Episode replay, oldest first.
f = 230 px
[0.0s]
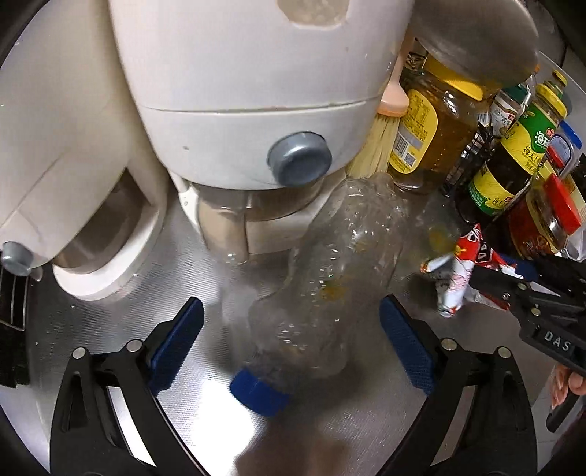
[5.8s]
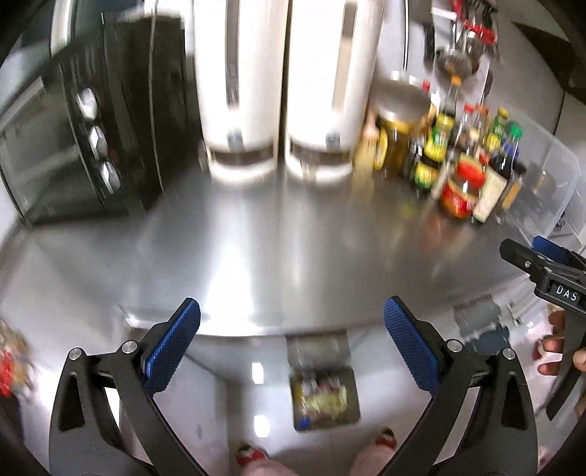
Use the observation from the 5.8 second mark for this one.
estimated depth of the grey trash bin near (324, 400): 623mm.
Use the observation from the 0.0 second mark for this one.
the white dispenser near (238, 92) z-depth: 62mm.
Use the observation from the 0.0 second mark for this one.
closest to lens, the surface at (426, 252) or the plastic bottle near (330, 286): The plastic bottle near (330, 286).
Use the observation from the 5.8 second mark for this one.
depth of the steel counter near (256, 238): 324mm.
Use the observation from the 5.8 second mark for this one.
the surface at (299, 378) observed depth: 678mm.
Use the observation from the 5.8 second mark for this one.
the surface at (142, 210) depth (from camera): 328mm.
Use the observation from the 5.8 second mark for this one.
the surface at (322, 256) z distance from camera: 309mm.
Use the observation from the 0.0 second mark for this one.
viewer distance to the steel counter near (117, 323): 127mm.
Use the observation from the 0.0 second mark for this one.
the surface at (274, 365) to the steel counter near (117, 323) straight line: 134mm.
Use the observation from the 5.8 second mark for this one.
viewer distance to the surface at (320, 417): 572mm.
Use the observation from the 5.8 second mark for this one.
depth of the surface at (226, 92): 291mm.
